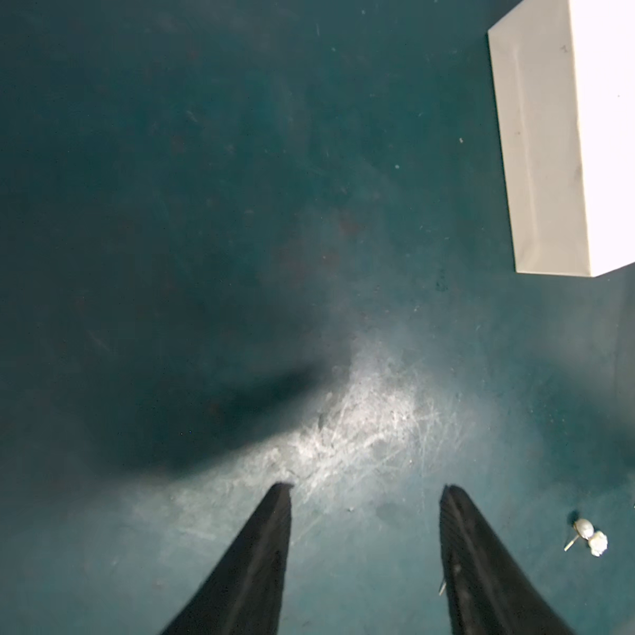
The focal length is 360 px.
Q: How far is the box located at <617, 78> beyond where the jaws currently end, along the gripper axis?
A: 7.5 cm.
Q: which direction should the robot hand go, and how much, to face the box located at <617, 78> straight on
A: Right 8.3 cm / up 9.8 cm.
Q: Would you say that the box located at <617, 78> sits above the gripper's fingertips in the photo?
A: Yes.
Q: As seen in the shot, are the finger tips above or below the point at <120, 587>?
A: Above.
